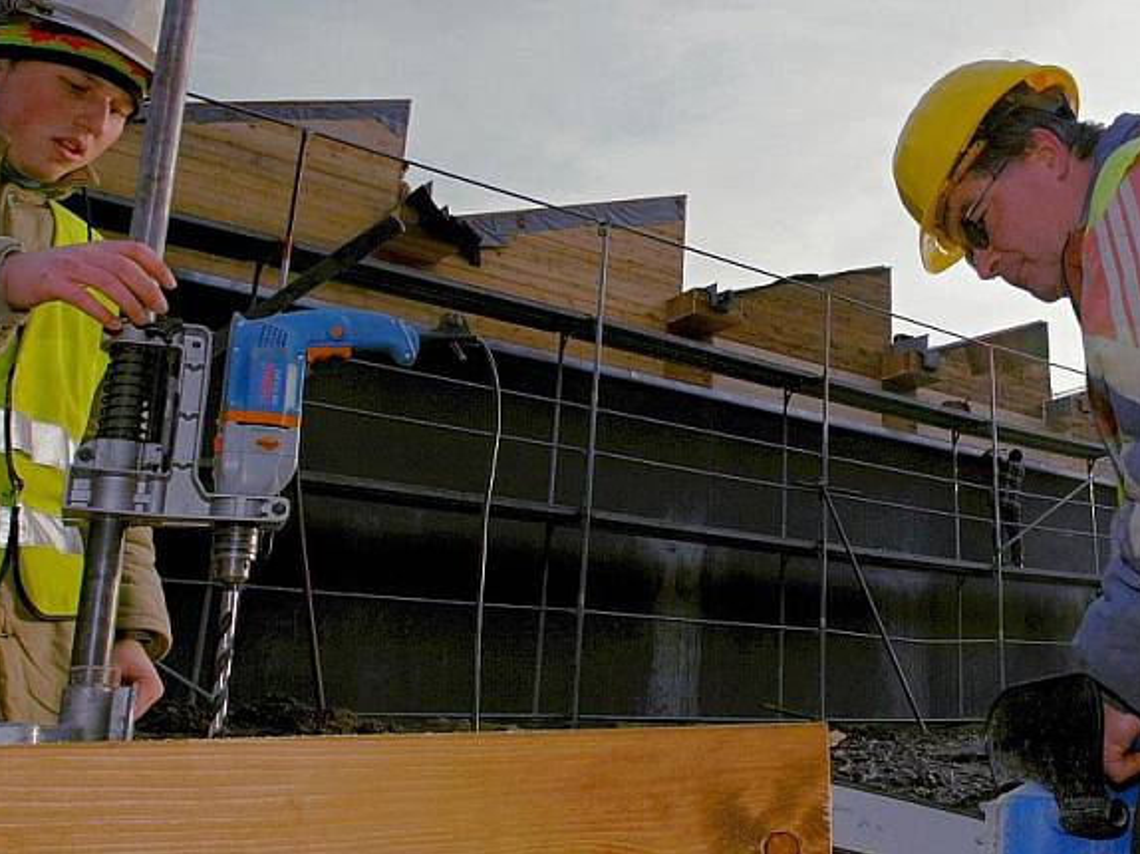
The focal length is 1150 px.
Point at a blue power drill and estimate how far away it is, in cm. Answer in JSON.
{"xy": [273, 435], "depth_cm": 127.6}
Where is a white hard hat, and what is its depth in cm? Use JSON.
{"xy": [82, 0], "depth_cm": 145.6}
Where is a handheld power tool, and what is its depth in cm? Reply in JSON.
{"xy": [1083, 831], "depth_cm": 140.8}
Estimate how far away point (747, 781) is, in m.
1.027
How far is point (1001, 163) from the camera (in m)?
1.670
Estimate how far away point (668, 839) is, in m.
0.985
